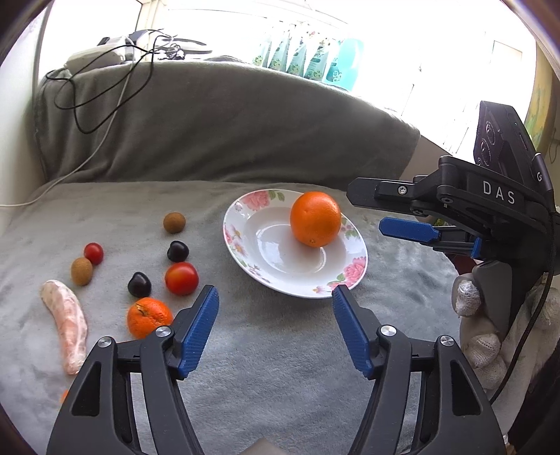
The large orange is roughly 63 mm across.
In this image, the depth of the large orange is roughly 242 mm.
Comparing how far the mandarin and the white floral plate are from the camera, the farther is the white floral plate.
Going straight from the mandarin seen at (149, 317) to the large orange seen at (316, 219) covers 196 mm.
